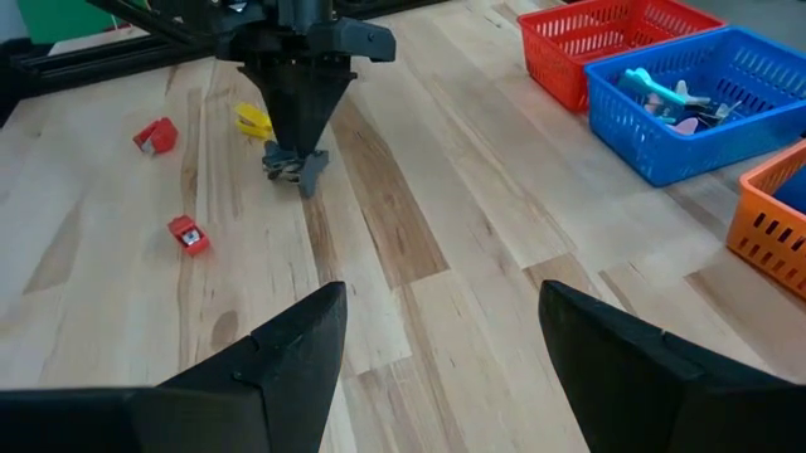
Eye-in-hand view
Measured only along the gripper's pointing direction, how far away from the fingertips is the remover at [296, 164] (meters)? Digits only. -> 0.240
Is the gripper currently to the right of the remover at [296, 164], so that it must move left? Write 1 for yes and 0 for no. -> 1
